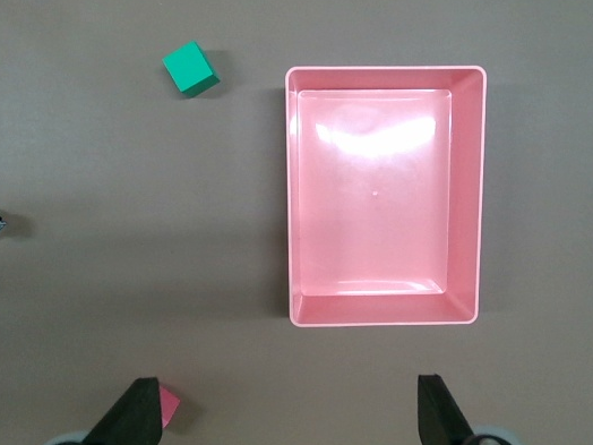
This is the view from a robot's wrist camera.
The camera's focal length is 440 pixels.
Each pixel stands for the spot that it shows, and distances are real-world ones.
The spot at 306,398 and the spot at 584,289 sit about 456 millimeters from each other.
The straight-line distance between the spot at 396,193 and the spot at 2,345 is 643 millimeters.
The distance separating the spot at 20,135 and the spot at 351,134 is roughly 474 millimeters.
